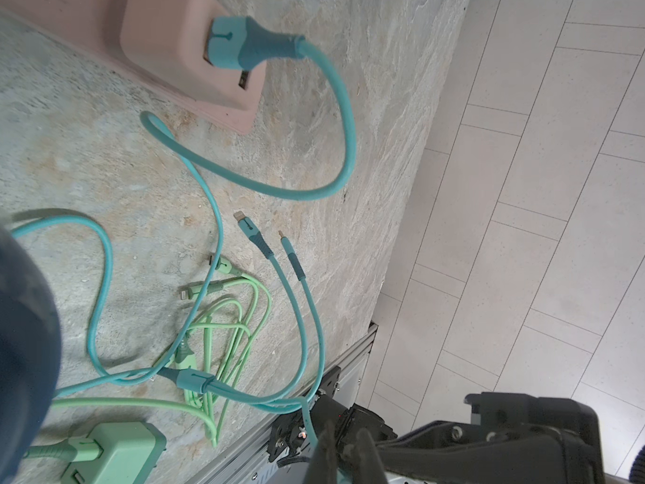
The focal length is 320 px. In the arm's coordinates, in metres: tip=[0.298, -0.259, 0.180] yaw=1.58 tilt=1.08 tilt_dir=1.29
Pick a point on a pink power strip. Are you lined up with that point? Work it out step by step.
Pink power strip: at (67, 0)
Spot straight below the gripper: (54, 258)
Error right in the picture: about 0.041 m
Error up in the picture: about 0.093 m
Picture right, in the arm's axes = (cos(yaw), sin(yaw)) = (cos(1.58), sin(1.58)) = (-0.009, 1.000)
Picture up, in the arm's axes = (-sin(yaw), cos(yaw)) = (-1.000, -0.009)
Move = error right * picture right + error up * picture up = 0.041 * (-0.009, 1.000) + 0.093 * (-1.000, -0.009) = (-0.093, 0.040) m
Target = tip + move = (0.298, -0.259) + (-0.093, 0.040) = (0.205, -0.219) m
Length of the move = sqrt((-0.093)^2 + 0.040^2) = 0.101 m
Lined up (within 0.02 m)? 0.101 >= 0.02, so no
